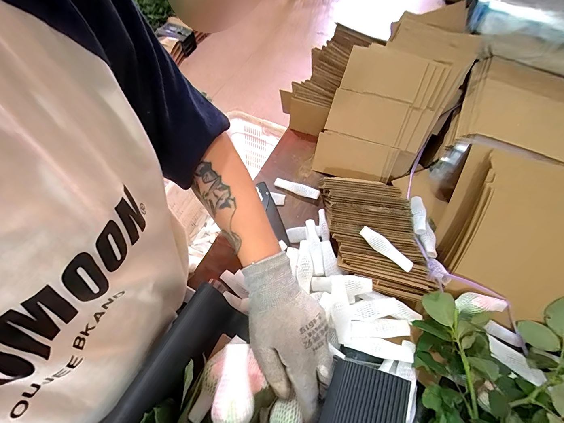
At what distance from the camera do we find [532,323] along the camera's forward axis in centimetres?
41.7

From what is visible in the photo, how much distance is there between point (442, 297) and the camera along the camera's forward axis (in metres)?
0.372

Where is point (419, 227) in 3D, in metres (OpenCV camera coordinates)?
(0.237, 0.027, 0.469)

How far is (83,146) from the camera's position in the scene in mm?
169

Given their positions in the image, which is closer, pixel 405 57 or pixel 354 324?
pixel 354 324

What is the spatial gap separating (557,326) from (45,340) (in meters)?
0.613

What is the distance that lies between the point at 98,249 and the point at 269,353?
18.2 centimetres

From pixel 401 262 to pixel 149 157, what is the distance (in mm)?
378

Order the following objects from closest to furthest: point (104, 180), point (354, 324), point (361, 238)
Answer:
point (104, 180) < point (354, 324) < point (361, 238)

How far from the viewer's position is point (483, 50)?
52.8 centimetres

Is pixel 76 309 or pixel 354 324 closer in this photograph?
pixel 76 309

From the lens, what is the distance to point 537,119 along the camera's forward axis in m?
0.498

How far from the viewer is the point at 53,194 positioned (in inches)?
5.94

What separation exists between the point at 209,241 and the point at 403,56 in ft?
3.609

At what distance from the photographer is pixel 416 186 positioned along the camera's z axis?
559 mm

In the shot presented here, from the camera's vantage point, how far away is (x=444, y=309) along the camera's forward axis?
366mm

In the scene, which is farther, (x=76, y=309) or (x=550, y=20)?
(x=550, y=20)

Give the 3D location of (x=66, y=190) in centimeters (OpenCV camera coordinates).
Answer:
(-12.4, -1.2, 15.7)

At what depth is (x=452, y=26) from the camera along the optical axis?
511mm

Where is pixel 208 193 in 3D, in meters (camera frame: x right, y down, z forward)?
(-0.087, -0.022, 0.327)

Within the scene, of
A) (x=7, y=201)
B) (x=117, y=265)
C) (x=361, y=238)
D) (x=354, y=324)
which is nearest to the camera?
(x=7, y=201)

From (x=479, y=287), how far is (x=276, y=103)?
2.230 m

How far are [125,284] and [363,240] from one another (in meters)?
0.342
